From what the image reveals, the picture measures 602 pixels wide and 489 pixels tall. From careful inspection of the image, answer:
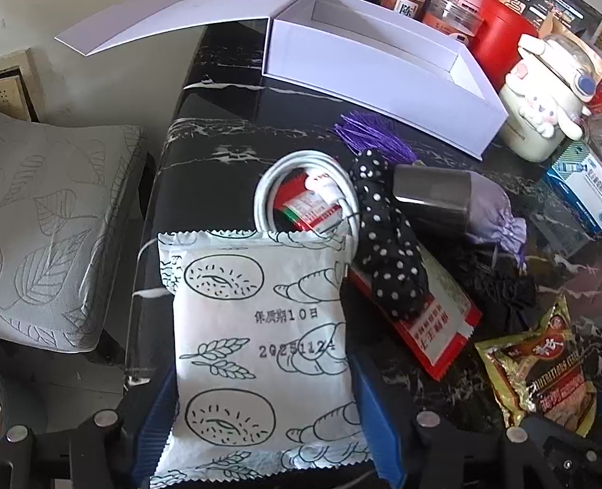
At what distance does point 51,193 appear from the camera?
1.522 feet

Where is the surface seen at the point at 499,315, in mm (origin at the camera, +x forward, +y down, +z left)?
(186, 45, -137)

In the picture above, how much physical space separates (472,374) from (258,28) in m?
0.42

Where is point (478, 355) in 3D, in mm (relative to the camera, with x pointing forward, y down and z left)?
(166, 64, -110)

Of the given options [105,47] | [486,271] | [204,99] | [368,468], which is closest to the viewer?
[368,468]

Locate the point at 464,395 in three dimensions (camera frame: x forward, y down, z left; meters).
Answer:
(0.151, 0.083, -0.095)

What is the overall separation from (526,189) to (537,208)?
26mm

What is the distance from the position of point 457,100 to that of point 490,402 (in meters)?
0.24

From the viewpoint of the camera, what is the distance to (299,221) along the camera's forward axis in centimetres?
17.4

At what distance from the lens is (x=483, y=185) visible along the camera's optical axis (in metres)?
0.19

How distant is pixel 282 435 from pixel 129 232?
0.68 metres

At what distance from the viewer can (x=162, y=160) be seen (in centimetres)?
19.6

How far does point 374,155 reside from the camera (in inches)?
6.88

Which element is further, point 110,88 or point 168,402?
point 110,88

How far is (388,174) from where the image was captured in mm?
173

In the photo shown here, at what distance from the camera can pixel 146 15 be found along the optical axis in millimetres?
333

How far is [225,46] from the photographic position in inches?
11.64

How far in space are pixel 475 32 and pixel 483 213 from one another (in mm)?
380

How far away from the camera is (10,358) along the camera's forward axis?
2.025 ft

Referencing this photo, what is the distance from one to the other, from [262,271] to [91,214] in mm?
504

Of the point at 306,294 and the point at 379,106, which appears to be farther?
the point at 379,106

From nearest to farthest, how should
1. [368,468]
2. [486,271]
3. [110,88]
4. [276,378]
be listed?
[276,378]
[368,468]
[486,271]
[110,88]

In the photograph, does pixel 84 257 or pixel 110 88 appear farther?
pixel 110 88
